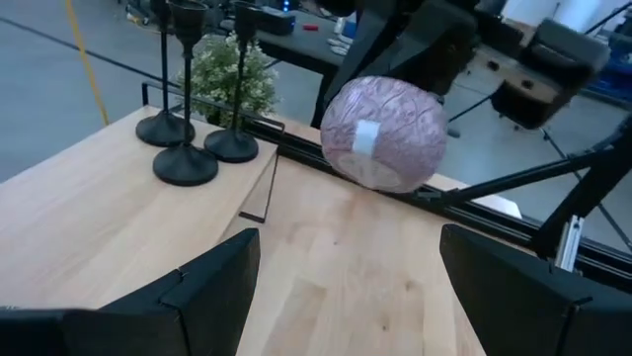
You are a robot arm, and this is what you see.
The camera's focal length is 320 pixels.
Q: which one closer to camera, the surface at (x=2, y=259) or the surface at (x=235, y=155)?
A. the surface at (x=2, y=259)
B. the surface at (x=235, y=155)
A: A
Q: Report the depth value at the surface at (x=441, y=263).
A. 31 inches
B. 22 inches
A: B
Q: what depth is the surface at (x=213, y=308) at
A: 3 inches
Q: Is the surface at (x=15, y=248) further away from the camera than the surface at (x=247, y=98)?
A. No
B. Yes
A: A
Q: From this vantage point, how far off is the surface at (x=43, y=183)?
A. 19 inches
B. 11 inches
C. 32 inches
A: B
